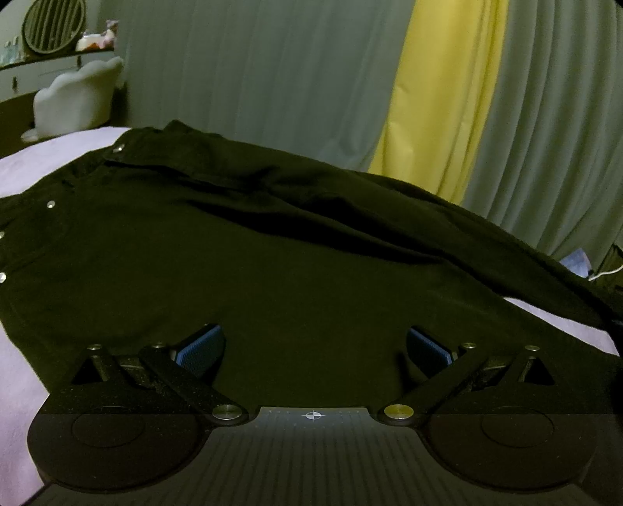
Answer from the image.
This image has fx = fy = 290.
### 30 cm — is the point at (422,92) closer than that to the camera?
no

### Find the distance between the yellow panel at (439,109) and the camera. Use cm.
82.2 cm

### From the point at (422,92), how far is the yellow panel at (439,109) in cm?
8.1 cm

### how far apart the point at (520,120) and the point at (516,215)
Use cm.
38.9 cm

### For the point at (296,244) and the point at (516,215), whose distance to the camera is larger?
the point at (516,215)

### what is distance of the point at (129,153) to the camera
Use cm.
24.5 cm

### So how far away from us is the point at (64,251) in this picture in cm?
14.9 cm

